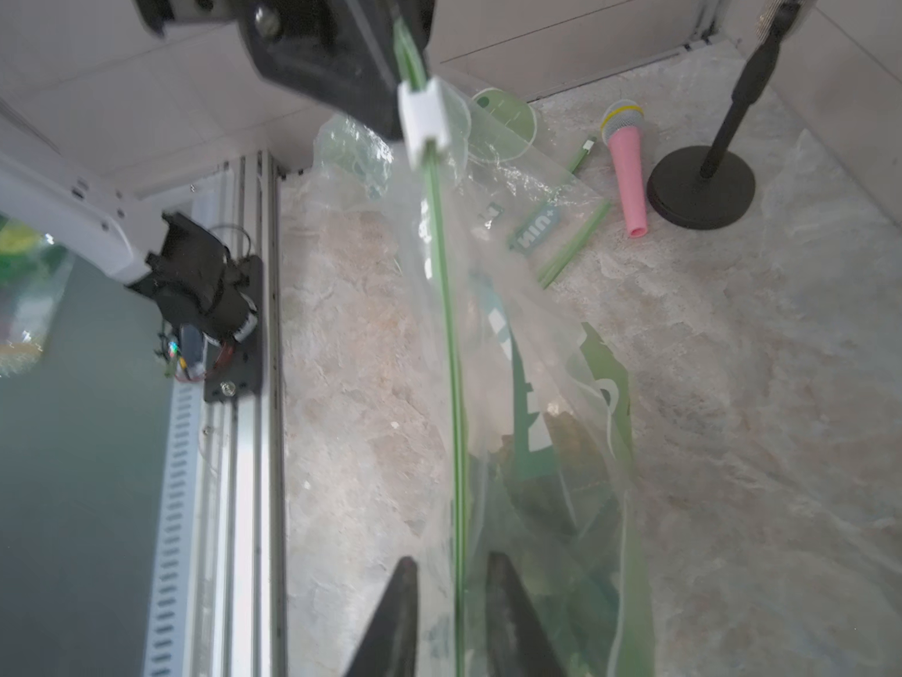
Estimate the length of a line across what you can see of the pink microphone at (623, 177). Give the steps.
True span ≈ 16.4 cm
Edge pixels: (621, 100), (625, 223)
Span in pixels = sqrt((625 - 621)^2 + (223 - 100)^2) = 123 px
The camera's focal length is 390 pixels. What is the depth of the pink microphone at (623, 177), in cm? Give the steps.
Depth = focal length * true span / span in pixels = 390 * 16.4 / 123 = 52.0 cm
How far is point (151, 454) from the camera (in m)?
0.468
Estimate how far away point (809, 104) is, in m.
0.496
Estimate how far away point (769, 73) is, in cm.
35.4
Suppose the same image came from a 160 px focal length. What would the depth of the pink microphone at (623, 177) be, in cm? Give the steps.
Depth = focal length * true span / span in pixels = 160 * 16.4 / 123 = 21.3 cm
